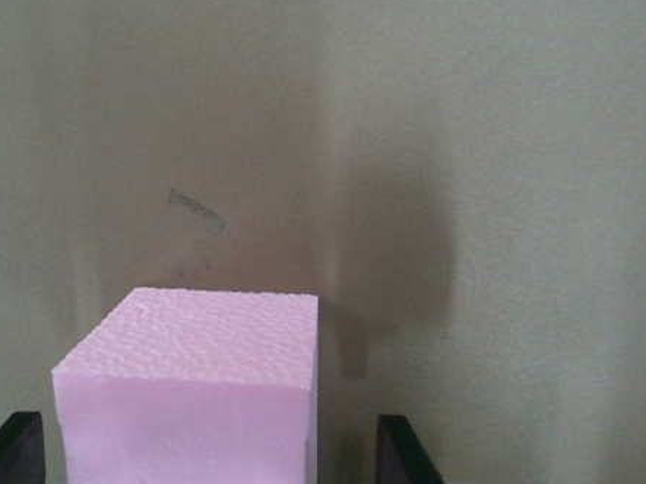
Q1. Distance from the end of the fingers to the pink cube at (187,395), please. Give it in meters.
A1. 0.052 meters.

